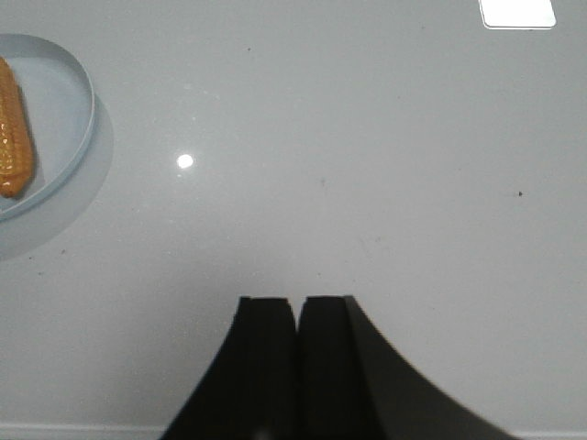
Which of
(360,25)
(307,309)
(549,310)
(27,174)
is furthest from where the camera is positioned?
(360,25)

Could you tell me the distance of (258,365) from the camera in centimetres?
8.4

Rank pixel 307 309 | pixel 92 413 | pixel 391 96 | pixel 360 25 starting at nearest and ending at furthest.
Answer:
pixel 307 309 → pixel 92 413 → pixel 391 96 → pixel 360 25

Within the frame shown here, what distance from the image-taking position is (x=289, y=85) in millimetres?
394

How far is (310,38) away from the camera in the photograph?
41.6cm

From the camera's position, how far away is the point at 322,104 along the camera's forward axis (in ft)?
1.26

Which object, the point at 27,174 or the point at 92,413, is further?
the point at 27,174

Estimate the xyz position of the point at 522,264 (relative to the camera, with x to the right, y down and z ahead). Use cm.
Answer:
(16.5, 3.9, 32.4)

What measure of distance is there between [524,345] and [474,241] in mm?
76

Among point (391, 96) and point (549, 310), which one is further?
point (391, 96)

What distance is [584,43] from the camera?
0.41 m

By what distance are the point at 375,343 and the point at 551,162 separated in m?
0.34

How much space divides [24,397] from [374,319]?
233 millimetres

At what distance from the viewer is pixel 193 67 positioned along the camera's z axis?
40.4cm

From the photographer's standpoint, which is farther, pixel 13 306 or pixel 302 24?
pixel 302 24

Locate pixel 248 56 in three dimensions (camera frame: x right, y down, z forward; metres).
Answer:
(-0.038, -0.138, 0.408)

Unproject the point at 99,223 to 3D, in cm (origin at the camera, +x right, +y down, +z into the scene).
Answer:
(-14.4, 1.0, 34.2)

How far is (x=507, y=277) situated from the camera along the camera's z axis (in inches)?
12.60

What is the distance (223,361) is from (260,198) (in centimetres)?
26.6

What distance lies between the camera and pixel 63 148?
14.58 inches

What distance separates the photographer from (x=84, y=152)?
0.37m

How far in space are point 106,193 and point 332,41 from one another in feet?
0.78

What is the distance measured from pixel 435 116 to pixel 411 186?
0.231 ft
